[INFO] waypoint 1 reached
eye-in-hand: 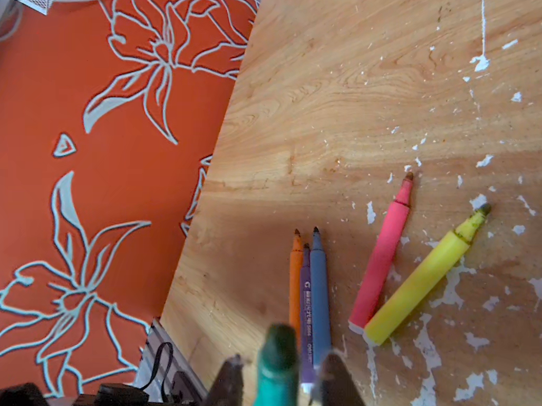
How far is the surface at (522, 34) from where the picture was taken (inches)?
roughly 9.2 inches
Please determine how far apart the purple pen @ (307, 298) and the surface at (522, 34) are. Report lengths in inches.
roughly 10.2 inches
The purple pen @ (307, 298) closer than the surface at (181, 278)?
yep
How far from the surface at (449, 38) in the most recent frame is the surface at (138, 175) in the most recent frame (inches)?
roughly 23.7 inches
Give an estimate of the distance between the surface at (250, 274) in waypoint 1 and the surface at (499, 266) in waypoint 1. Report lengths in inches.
roughly 11.9 inches
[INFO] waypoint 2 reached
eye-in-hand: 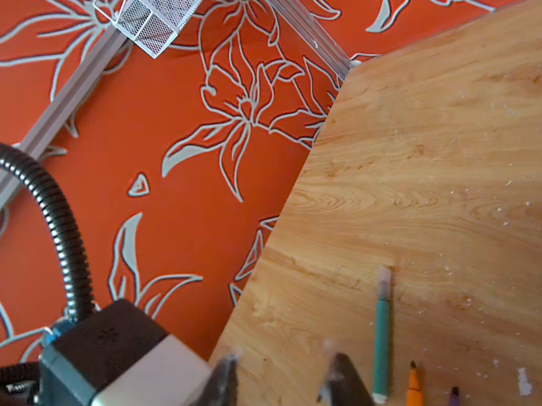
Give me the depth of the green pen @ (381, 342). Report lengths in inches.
roughly 15.8 inches
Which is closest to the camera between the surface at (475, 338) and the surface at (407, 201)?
the surface at (475, 338)
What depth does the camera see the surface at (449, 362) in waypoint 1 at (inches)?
roughly 8.7 inches
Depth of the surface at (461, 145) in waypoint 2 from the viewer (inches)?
roughly 18.0 inches
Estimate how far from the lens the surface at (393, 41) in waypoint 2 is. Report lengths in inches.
roughly 28.1 inches
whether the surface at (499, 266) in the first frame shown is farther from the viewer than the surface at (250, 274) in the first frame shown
nope
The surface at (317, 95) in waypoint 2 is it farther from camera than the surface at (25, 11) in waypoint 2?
yep
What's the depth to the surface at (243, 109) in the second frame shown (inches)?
roughly 28.9 inches
